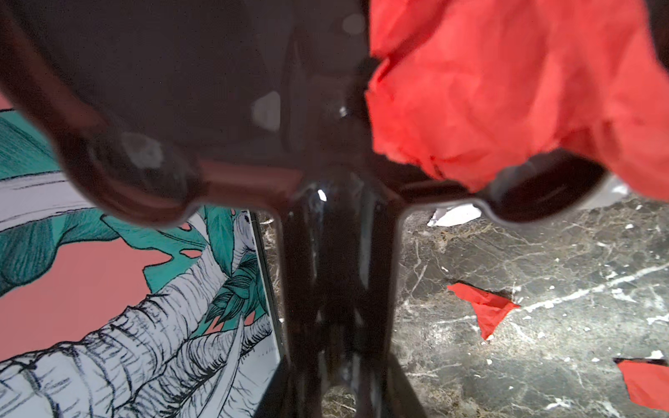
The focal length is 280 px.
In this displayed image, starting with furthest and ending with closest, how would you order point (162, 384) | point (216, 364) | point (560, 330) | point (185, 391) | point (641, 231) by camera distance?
point (216, 364)
point (185, 391)
point (162, 384)
point (560, 330)
point (641, 231)

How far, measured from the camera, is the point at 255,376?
0.511 metres

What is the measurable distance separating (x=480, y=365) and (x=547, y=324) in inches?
3.76

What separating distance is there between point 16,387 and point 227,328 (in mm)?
244

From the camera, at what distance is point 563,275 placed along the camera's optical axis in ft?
1.049

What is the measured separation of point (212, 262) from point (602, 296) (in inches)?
20.60

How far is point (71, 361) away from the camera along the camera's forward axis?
0.966 feet

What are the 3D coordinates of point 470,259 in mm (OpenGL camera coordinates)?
(175, -61, -359)

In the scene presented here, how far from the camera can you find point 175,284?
40.6 cm

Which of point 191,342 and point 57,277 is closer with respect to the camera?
point 57,277

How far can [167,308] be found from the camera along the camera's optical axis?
0.390 meters

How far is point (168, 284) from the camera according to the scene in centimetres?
39.9

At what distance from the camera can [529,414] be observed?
34.9 centimetres

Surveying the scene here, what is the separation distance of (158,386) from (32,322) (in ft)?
0.511

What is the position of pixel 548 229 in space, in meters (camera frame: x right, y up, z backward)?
(0.246, -0.022, -0.319)

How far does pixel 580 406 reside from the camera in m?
0.326

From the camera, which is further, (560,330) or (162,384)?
(162,384)
